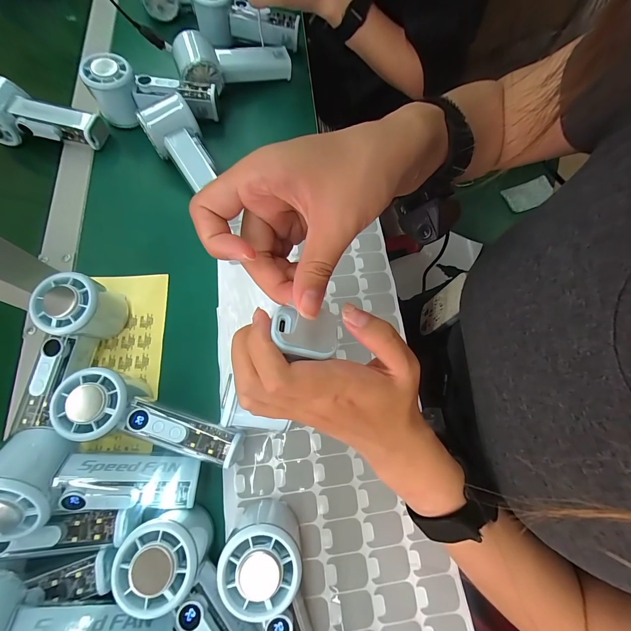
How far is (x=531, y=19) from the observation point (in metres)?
1.122

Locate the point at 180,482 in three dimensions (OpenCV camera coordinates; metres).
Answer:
(-0.112, 0.139, 0.252)

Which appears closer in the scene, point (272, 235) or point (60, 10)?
point (272, 235)

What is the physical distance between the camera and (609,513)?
15.9 centimetres

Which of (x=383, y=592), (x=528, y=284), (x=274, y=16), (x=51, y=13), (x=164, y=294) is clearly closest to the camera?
(x=528, y=284)

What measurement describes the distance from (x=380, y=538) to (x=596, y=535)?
0.163 meters

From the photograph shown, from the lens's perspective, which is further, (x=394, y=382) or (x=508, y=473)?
(x=508, y=473)

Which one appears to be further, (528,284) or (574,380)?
(528,284)

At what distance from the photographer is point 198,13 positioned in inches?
16.76

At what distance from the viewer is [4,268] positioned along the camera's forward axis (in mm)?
293

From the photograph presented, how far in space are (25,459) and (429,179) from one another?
0.372 meters

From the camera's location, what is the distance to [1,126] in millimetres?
369

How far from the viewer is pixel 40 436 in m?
0.244

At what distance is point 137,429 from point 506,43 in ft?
5.612

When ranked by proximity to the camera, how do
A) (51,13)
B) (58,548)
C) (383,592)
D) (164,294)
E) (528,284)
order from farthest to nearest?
(51,13)
(164,294)
(383,592)
(58,548)
(528,284)

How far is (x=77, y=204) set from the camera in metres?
0.455

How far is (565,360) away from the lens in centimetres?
18.2

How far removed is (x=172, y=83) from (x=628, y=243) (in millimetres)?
473

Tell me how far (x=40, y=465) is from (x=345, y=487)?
248 mm

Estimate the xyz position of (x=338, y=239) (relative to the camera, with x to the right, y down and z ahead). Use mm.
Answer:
(12, -39, 157)

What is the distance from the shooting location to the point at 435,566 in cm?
26.7

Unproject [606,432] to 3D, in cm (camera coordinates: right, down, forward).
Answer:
(15.6, 6.2, 16.2)

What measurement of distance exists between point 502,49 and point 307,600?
1.736m
